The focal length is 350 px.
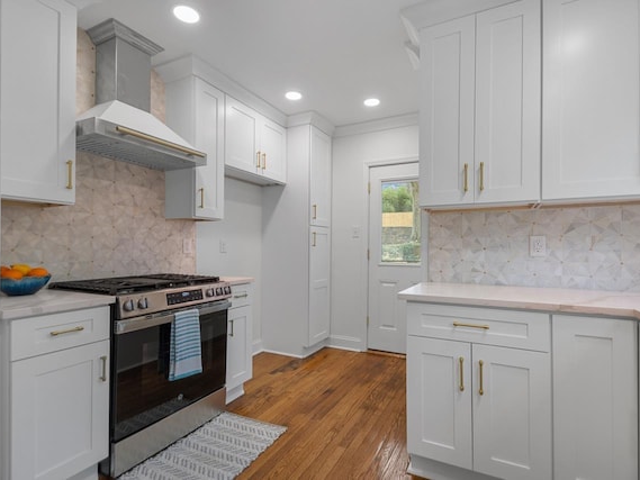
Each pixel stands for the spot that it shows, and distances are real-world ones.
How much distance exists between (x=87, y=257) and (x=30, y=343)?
876 mm

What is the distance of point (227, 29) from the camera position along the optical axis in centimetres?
219

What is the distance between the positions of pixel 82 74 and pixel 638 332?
3.22m

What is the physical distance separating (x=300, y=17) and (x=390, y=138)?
1.88 meters

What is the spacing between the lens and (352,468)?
5.94ft

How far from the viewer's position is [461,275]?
2169 mm

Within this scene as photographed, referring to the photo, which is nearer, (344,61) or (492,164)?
(492,164)

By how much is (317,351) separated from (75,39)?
128 inches

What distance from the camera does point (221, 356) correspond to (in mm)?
2388

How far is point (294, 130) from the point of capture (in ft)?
12.0

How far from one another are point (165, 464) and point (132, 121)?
74.7 inches

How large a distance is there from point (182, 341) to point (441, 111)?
76.9 inches

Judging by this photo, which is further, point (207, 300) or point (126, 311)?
point (207, 300)

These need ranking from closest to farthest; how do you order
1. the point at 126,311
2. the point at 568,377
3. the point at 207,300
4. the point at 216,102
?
the point at 568,377
the point at 126,311
the point at 207,300
the point at 216,102

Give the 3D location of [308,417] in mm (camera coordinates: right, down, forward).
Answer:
(-75, 1201, 2352)

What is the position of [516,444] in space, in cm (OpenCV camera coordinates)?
(87, 91, 152)

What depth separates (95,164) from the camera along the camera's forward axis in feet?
7.47

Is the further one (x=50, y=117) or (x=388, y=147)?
(x=388, y=147)

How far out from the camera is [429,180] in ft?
6.45

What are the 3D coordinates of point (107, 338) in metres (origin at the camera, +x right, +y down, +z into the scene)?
(-1.05, 0.49, 1.74)

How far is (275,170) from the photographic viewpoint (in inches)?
138

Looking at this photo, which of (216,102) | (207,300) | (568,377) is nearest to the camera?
(568,377)

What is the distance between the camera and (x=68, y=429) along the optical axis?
1.60m
